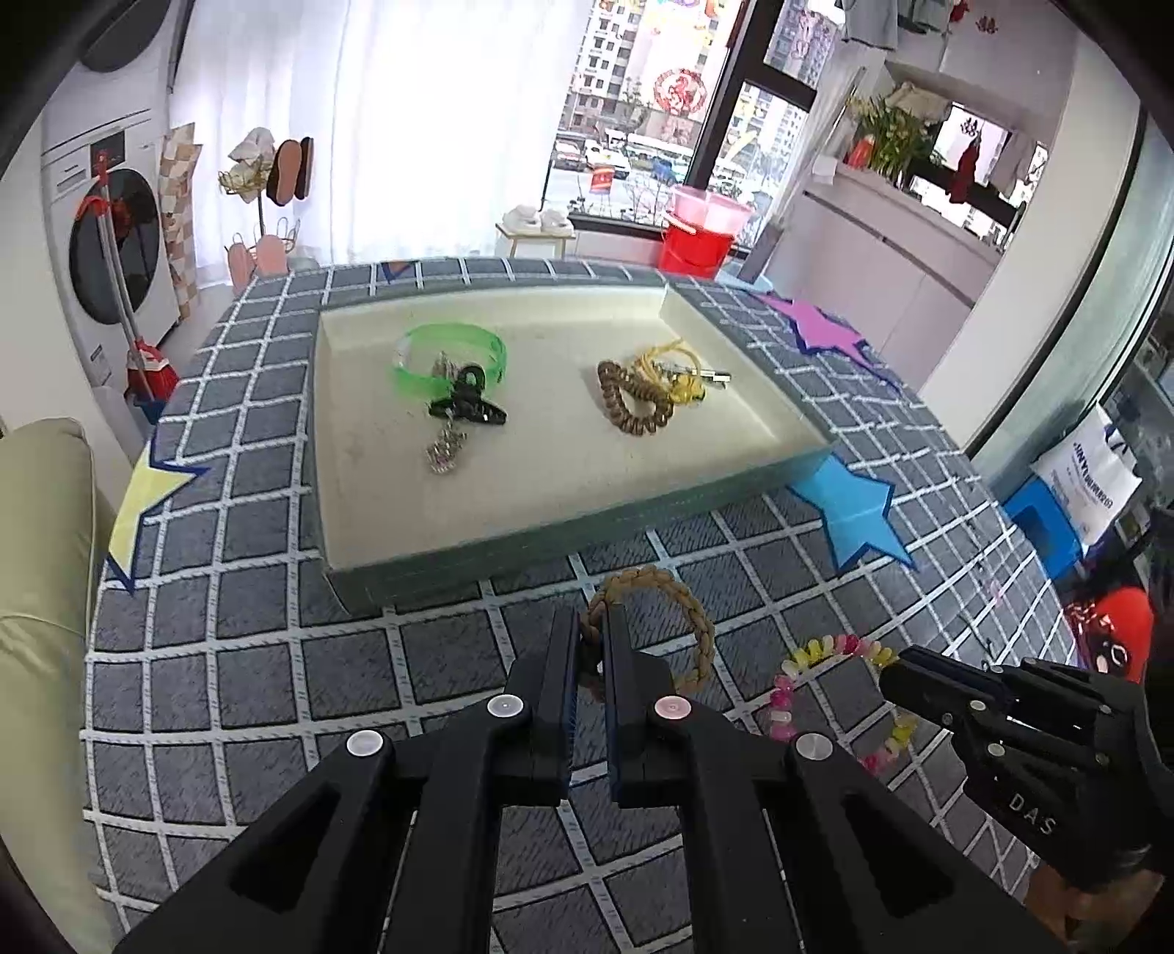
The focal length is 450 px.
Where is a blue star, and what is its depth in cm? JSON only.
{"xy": [853, 505], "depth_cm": 27.9}
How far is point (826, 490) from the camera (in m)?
0.28
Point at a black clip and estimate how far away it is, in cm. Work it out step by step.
Pixel: (462, 405)
Edge pixels: (467, 421), (473, 364)
Apparent size = sqrt((473 - 467)^2 + (421 - 364)^2) = 57 px
Real size ≈ 3.1 cm
Distance from the camera = focal length * real size / apparent size = 450 * 3.1 / 57 = 24.5 cm
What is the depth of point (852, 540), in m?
0.26
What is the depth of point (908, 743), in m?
0.17
